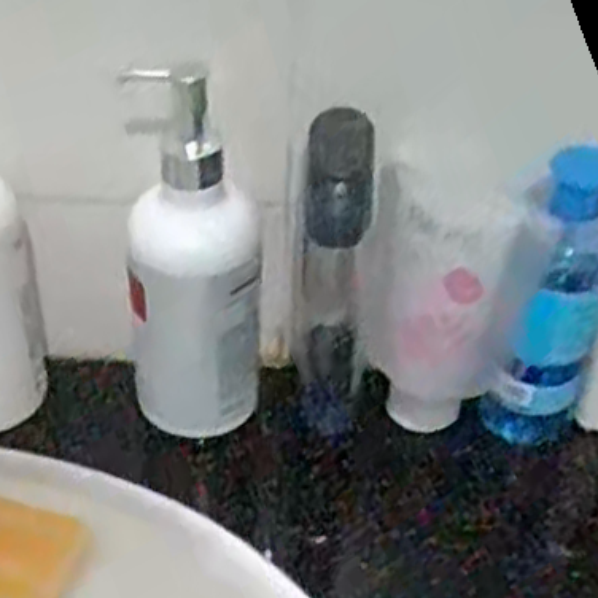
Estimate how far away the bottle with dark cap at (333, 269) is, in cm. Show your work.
Endpoints: (341, 106), (325, 435)
Real span ≈ 17.0 cm
Span in the image = √((341 - 325)² + (435 - 106)²) = 329 px
Focal length ≈ 1100 px
Depth = focal length · real span / span in the image = 1100 · 17.0 / 329 = 56.8 cm
